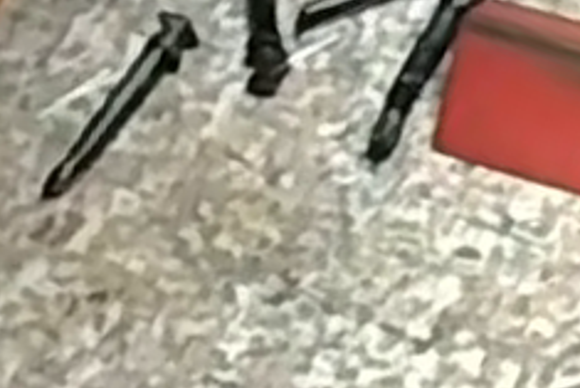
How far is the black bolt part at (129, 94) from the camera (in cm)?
42.3
